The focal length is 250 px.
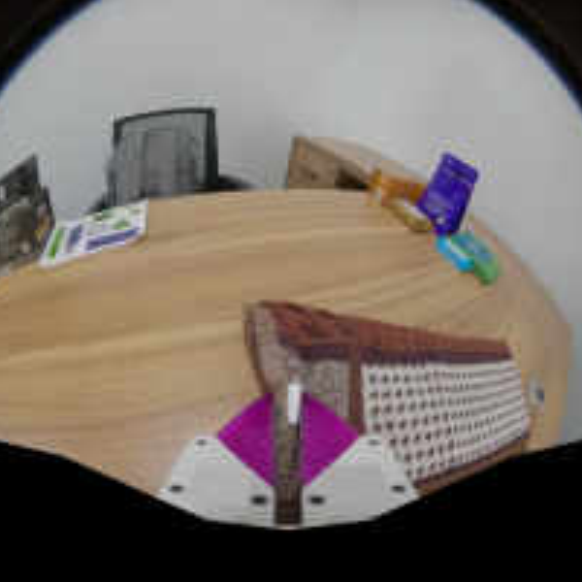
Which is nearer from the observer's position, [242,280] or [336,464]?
[336,464]

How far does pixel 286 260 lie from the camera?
325 mm

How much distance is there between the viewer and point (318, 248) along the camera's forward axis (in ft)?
1.18

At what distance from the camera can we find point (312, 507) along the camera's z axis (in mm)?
57

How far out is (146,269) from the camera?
10.55 inches

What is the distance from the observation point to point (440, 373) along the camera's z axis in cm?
22.0

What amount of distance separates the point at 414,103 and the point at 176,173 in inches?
46.11

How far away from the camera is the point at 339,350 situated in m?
0.22

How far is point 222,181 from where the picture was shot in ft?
2.89

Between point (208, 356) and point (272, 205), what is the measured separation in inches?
12.23

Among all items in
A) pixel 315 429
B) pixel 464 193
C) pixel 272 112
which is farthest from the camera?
pixel 272 112

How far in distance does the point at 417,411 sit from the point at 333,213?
0.37 meters

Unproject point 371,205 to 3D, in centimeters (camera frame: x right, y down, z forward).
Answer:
(18.2, -19.6, 53.7)

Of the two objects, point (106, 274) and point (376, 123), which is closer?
point (106, 274)

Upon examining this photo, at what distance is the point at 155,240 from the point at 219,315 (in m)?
0.16

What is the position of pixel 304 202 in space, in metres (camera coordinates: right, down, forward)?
(0.025, -0.170, 0.468)

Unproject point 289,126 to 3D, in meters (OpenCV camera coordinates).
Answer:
(-0.007, -1.051, 1.381)

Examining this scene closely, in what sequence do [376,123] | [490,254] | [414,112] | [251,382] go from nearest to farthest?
[251,382] < [490,254] < [414,112] < [376,123]

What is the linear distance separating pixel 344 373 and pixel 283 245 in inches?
7.96

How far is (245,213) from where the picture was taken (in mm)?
397

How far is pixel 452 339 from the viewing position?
25.8cm

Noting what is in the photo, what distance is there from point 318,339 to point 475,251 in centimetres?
46.0

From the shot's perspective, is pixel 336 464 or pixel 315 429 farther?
pixel 315 429
